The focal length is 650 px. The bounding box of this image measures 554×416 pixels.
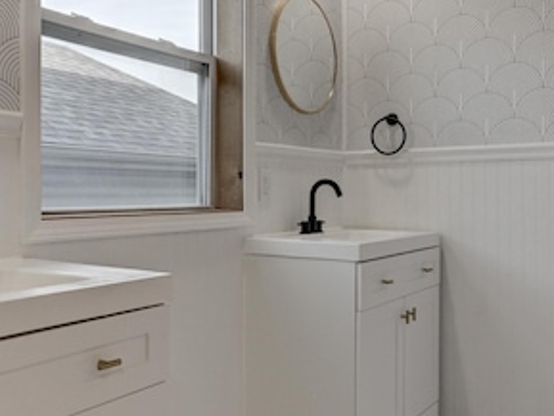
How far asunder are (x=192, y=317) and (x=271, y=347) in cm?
34

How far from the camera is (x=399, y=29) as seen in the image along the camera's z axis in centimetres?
288

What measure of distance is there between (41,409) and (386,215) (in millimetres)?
1989

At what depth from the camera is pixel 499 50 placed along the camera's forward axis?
8.59 ft

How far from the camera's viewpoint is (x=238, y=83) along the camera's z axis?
2436 millimetres

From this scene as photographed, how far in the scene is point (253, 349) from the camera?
2.41 meters

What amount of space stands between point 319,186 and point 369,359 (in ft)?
2.75

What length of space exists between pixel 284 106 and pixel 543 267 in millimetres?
1232

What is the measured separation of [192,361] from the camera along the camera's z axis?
222 centimetres

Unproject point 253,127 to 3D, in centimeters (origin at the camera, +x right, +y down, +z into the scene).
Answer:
(-8, -31, 247)

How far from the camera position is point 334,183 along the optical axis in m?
2.83

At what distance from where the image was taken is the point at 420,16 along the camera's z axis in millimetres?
2820

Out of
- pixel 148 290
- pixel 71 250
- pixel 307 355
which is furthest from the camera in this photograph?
pixel 307 355

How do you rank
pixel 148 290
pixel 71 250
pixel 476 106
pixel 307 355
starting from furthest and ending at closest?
pixel 476 106, pixel 307 355, pixel 71 250, pixel 148 290

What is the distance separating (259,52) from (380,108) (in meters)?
0.71

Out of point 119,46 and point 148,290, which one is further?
point 119,46

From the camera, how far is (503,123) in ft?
8.61

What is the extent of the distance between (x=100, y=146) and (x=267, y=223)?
0.73m

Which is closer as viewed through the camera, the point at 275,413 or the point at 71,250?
the point at 71,250

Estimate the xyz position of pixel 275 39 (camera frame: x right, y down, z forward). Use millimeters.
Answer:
(-2, -666, 2560)

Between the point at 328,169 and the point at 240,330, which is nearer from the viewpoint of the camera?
the point at 240,330

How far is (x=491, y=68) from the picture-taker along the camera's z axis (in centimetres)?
264

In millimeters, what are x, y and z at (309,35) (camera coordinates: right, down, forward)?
(146, -740, 2771)
